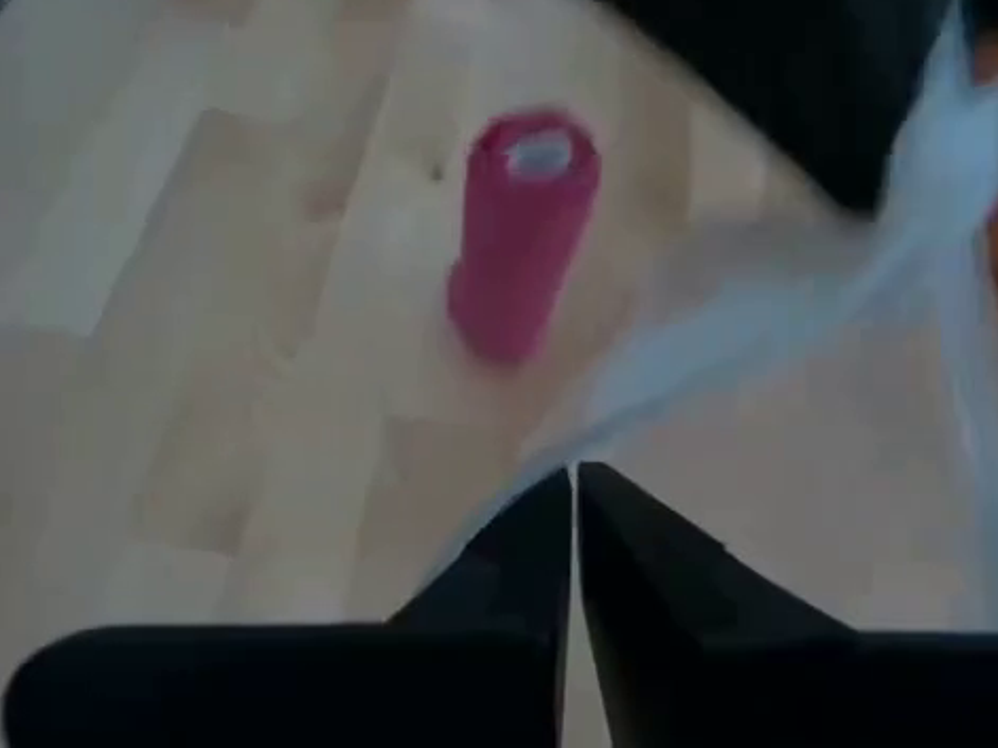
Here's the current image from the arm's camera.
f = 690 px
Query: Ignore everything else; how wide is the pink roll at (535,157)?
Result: I'd estimate 4.2 cm.
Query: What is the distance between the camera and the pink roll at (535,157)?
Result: 22.4 cm or so.
